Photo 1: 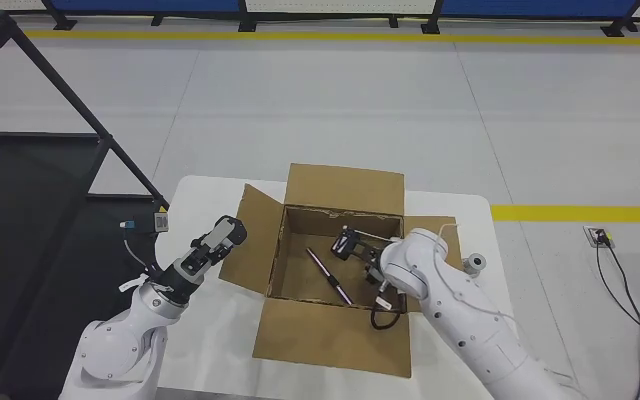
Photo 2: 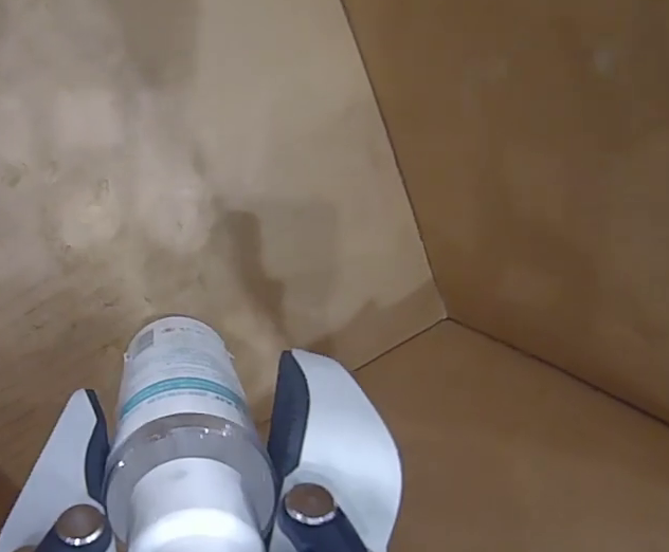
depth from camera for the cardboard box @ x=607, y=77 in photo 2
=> It's about 11.8 centimetres away.
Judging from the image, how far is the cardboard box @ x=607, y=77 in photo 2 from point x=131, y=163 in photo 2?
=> About 13.5 centimetres, straight-line.
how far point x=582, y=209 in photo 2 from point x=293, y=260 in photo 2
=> Roughly 9.9 centimetres in a straight line.
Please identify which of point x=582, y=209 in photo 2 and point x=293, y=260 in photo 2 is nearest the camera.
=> Point x=582, y=209 in photo 2.
